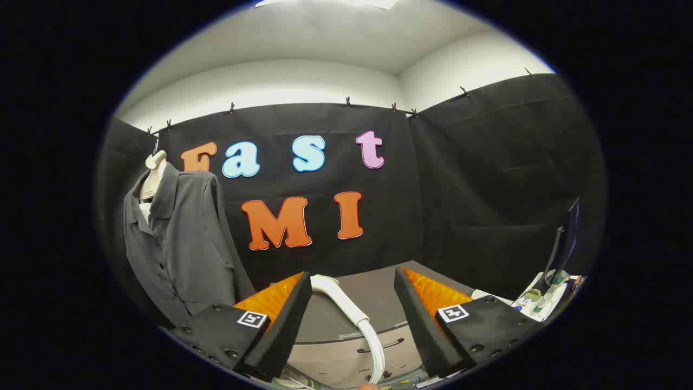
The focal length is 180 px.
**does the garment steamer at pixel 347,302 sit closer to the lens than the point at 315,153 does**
Yes.

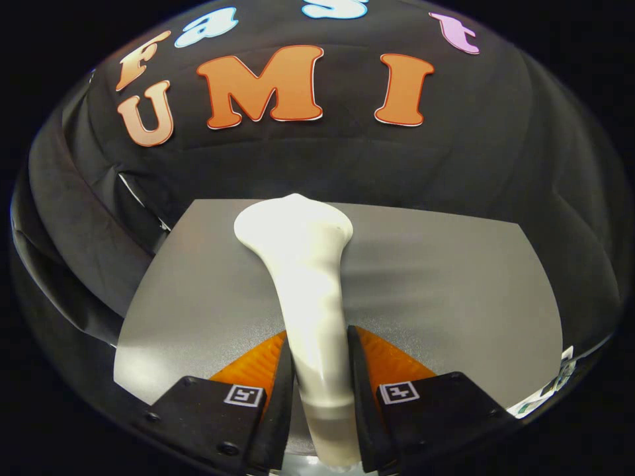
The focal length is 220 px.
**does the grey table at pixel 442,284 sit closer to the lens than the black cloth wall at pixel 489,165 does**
Yes.

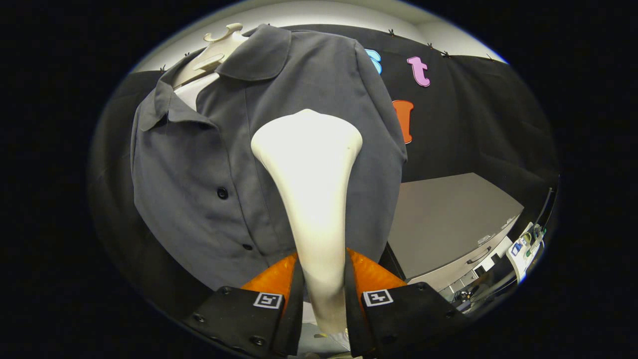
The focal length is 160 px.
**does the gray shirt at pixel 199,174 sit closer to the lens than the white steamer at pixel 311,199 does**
No.

